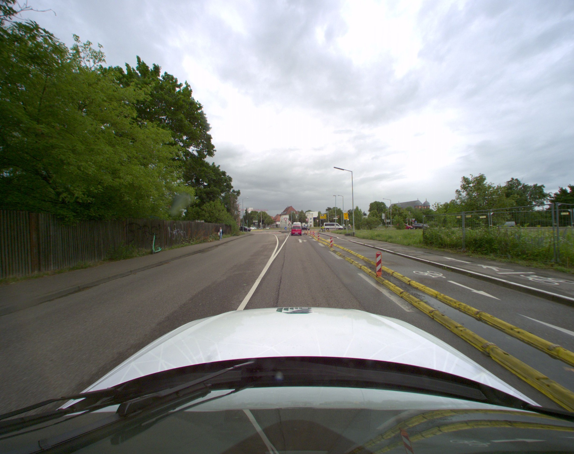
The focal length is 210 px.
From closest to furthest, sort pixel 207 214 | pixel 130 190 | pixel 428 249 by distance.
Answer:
pixel 130 190, pixel 428 249, pixel 207 214

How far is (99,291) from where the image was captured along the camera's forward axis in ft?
18.2

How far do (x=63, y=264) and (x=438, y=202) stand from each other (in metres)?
18.5

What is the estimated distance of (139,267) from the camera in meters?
8.40

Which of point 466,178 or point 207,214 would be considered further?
point 207,214

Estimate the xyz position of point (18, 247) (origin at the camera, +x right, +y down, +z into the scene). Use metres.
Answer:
(-8.26, 0.64, 6.50)

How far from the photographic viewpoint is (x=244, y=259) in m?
10.3

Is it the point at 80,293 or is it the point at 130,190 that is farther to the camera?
the point at 130,190

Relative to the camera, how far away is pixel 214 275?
685 cm

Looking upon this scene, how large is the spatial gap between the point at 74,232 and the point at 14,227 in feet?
6.25

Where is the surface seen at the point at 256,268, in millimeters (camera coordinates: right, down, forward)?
(-1272, 1556, 7883)

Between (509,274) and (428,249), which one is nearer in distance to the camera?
(509,274)

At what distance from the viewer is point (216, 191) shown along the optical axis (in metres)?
39.3

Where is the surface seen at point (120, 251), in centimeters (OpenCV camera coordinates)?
(-800, 118, 1006)

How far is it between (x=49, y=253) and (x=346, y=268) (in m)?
10.3

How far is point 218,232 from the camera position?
2469 centimetres

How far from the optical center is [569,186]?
2132 inches

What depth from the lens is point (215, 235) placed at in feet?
90.0

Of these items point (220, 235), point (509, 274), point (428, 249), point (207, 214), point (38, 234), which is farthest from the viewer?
point (207, 214)

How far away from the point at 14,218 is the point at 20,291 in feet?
9.28

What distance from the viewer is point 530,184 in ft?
138

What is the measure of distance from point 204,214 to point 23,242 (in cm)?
2992

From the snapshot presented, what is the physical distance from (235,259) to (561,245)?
1184cm
